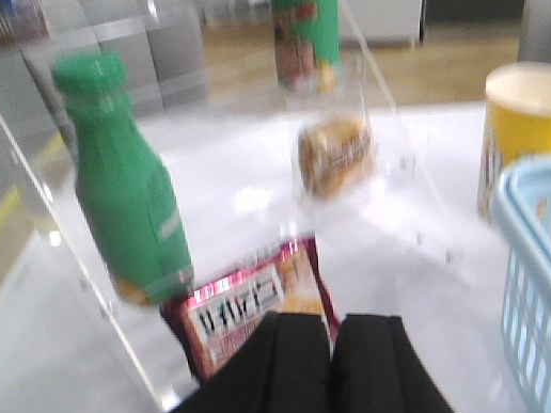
Query: If you edit the photo so the green bottle at (125,194) and the yellow popcorn cup trade places, would the green bottle at (125,194) then be on the right or left of the yellow popcorn cup?
Result: right
Query: To hold on to the yellow popcorn cup for as long as possible while panning, which way should the camera go, left or right?
Result: right
Query: Judging sizes from this photo as if everything were the same distance away, would you underestimate or overestimate the size of the yellow popcorn cup relative to the green bottle at (125,194)?
Result: underestimate
Query: Mirror this picture across its horizontal midline: is the green bottle at (125,194) now left or right of centre?
Result: left
Query: Pulling a blind down over this picture from the top, which disappears first: the yellow popcorn cup or the green bottle at (125,194)?
Result: the yellow popcorn cup
